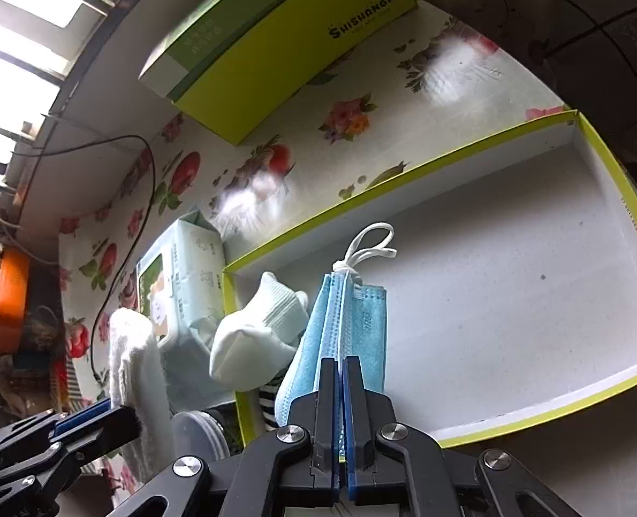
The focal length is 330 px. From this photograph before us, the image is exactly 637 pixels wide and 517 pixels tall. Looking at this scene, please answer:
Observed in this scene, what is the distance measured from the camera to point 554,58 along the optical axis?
0.312m

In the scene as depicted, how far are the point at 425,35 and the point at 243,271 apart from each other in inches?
11.29

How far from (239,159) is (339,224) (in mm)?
189

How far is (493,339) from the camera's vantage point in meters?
0.166

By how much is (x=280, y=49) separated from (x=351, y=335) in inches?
11.51

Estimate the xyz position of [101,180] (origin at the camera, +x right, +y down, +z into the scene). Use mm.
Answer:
(-423, -158, 531)

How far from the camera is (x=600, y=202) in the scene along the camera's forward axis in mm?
143

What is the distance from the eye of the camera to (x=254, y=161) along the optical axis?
0.338 m

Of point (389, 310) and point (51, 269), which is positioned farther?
point (51, 269)

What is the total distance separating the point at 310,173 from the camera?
28.5cm

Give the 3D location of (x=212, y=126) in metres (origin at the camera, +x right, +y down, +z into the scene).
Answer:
(-0.118, -0.148, 0.333)

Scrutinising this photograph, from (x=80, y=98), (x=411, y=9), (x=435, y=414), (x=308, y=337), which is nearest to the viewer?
(x=308, y=337)

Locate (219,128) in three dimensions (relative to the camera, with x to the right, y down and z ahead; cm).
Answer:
(-11.2, -14.8, 33.9)

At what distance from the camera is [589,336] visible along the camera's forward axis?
133 millimetres

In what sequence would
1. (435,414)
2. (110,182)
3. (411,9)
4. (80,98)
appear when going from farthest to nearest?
(110,182) > (80,98) > (411,9) > (435,414)

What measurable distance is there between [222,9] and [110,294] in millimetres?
462

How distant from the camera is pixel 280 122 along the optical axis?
33.4 cm

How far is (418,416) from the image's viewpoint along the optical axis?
0.177 m

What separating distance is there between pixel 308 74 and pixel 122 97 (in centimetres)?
31.7

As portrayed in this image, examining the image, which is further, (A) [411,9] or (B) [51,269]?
(B) [51,269]

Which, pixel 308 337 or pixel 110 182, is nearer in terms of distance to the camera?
pixel 308 337

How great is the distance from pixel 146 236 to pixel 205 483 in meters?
0.452

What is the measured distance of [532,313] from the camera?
0.513 feet
